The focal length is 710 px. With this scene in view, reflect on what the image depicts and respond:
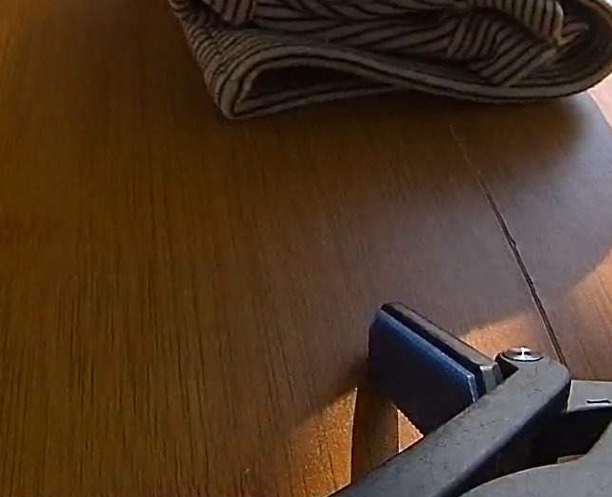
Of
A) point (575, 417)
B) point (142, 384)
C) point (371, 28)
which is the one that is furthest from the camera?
point (371, 28)

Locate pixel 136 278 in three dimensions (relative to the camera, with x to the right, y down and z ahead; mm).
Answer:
(-41, 8, 172)

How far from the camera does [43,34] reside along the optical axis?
236 millimetres

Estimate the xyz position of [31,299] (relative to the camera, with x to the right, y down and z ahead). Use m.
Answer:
(-0.065, 0.013, 0.162)

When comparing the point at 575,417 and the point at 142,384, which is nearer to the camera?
the point at 575,417

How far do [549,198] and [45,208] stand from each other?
0.504 feet

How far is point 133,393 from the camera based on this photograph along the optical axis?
0.497 feet

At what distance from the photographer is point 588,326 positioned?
0.19 metres

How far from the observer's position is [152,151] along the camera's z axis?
203mm

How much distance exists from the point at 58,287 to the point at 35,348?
0.02m

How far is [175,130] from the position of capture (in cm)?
21.1

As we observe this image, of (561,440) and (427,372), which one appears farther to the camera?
(427,372)

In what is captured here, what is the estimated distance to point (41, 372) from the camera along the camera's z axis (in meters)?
0.15

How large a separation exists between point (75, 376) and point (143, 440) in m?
0.02

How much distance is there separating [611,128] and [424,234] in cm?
10.6

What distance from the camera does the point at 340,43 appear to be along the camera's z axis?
0.704 feet

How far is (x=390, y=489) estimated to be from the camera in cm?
7.5

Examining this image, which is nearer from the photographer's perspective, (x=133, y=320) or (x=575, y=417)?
(x=575, y=417)

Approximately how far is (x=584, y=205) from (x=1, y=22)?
217 millimetres

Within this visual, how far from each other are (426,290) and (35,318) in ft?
0.33

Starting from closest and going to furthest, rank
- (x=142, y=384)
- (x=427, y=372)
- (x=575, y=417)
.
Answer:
(x=575, y=417)
(x=427, y=372)
(x=142, y=384)

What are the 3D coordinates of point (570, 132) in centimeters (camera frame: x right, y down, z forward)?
(9.8, -3.9, 24.5)

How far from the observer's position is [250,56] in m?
0.20
